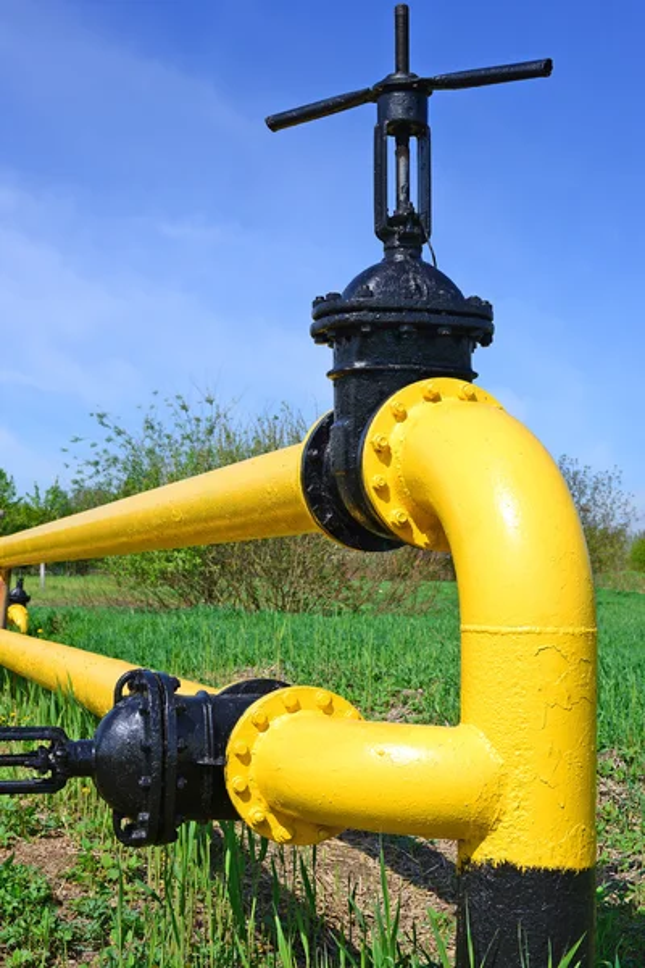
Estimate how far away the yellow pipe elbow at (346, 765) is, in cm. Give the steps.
Opposite edges: (225, 768), (501, 768)
Physical size ≈ 32.2 cm
Apparent size = 501 - 225 = 276 px
Focal length ≈ 1100 px
Depth = focal length * physical size / apparent size = 1100 * 32.2 / 276 = 128.3 cm
